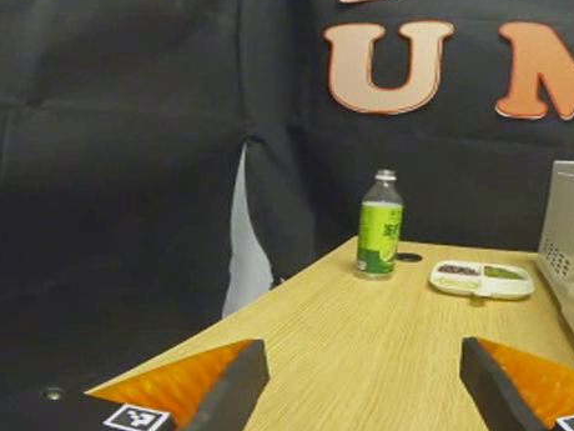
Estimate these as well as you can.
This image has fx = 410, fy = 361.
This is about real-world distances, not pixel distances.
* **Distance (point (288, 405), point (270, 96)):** 0.969 metres
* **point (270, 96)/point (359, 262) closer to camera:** point (359, 262)
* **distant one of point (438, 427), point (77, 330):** point (77, 330)
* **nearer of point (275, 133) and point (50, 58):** point (50, 58)
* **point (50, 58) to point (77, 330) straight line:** 0.603 metres
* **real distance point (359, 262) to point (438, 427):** 0.385 metres
